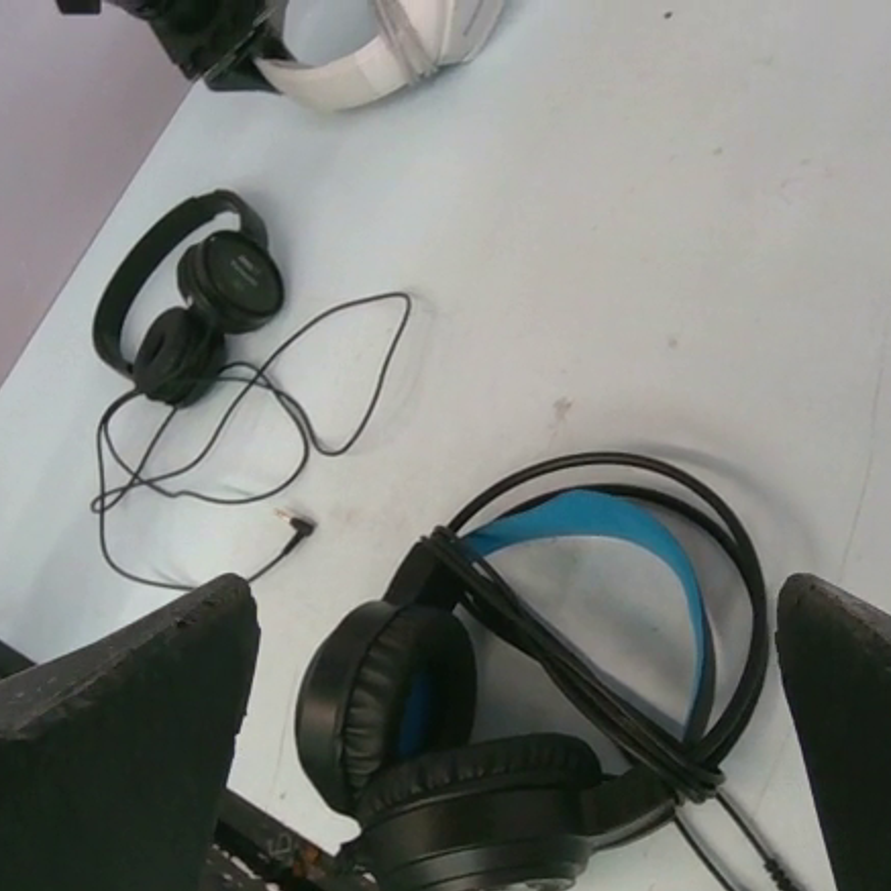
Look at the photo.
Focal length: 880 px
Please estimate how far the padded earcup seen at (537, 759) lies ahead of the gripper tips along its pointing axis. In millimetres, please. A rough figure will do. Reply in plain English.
57 millimeters.
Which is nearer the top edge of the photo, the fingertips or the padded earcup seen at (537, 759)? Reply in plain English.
The fingertips are closer to the top edge than the padded earcup seen at (537, 759).
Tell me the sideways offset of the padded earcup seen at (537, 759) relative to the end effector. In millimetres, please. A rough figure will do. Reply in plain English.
Around 9 millimeters to the right.
